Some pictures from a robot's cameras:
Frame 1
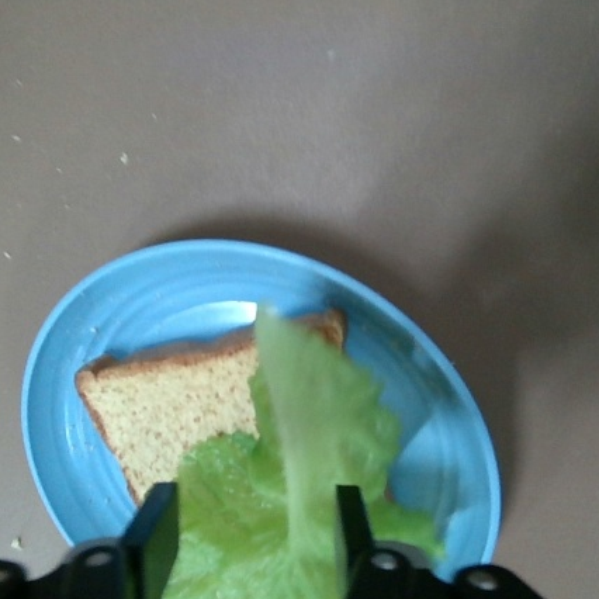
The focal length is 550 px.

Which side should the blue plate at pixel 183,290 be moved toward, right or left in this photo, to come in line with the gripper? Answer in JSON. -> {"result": "right"}
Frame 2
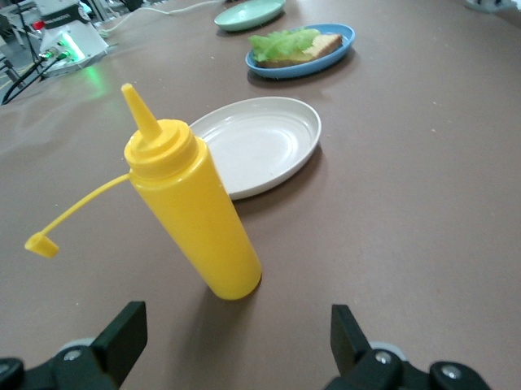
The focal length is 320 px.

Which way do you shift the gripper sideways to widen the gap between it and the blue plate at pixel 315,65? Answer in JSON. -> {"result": "left"}
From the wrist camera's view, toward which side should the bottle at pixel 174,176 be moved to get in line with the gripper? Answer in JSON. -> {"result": "right"}
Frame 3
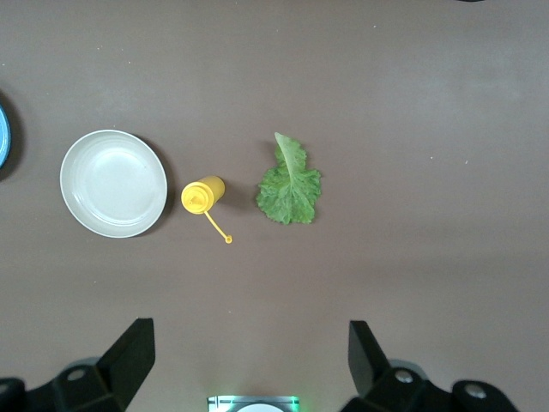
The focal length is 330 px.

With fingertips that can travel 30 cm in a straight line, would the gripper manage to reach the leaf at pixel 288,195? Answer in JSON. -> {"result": false}
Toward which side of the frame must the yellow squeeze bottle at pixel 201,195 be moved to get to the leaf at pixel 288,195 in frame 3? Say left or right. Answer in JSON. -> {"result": "right"}
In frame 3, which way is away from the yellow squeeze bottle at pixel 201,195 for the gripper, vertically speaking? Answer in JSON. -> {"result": "down"}
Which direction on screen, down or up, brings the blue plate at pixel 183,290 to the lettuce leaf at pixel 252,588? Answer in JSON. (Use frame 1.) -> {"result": "down"}
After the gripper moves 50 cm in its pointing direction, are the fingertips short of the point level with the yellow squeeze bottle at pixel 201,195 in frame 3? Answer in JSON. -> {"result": false}
